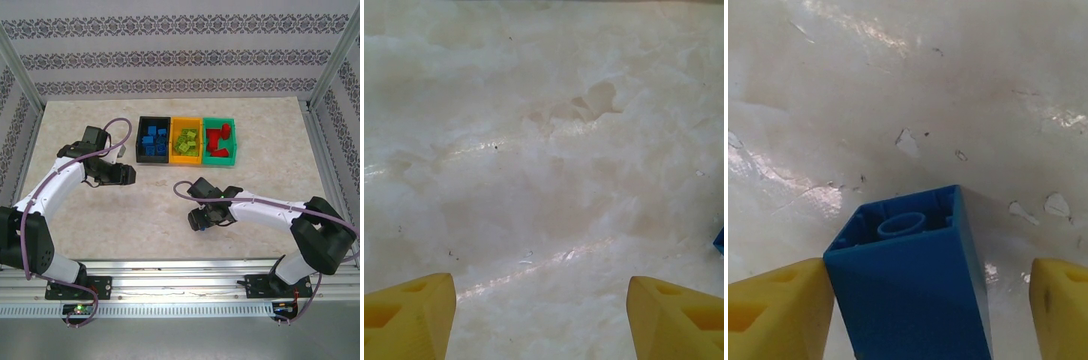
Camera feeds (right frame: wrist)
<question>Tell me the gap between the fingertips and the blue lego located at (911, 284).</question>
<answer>About 1.1 centimeters</answer>
